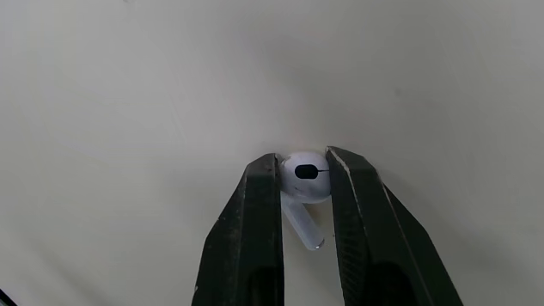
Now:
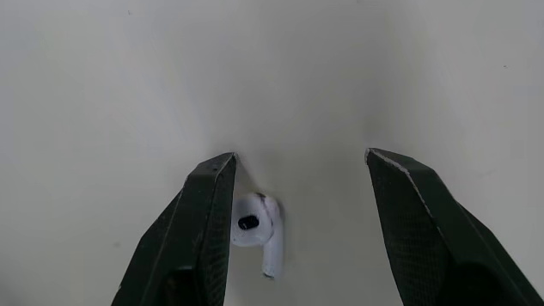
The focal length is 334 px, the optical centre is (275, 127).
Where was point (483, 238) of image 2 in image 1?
on the gripper
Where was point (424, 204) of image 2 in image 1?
on the gripper
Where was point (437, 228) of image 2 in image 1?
on the gripper
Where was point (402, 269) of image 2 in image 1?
on the gripper
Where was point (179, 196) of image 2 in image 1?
on the gripper
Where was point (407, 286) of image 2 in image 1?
on the gripper
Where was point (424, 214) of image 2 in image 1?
on the gripper
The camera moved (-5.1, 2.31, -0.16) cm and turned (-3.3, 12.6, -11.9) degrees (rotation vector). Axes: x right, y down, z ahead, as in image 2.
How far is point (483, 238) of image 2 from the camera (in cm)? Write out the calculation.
Same point in image 1: it moves with the camera, so can't triangulate
Depth ≈ 6.2 cm
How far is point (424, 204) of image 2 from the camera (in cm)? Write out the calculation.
Same point in image 1: it moves with the camera, so can't triangulate
Depth ≈ 6.7 cm
